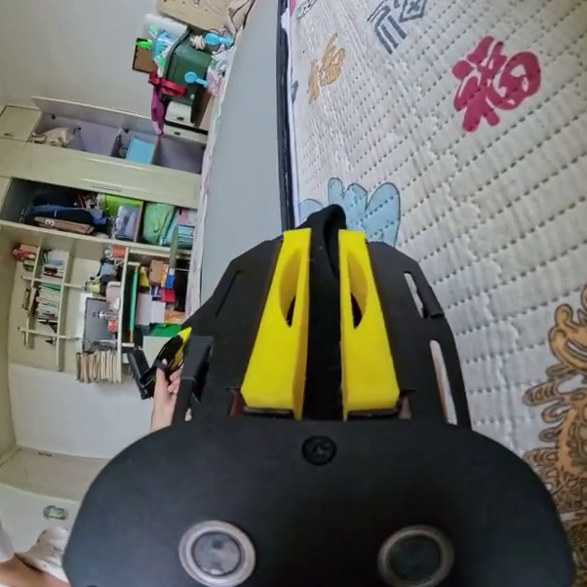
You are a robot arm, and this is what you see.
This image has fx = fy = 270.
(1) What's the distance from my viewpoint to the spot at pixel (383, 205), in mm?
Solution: 225
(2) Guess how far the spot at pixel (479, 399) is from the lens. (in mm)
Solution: 147
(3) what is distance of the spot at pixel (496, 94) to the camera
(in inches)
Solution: 4.7
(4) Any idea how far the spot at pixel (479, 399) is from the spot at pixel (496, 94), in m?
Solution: 0.207
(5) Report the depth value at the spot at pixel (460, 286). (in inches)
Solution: 6.4
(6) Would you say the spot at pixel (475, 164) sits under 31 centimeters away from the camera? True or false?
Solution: True.
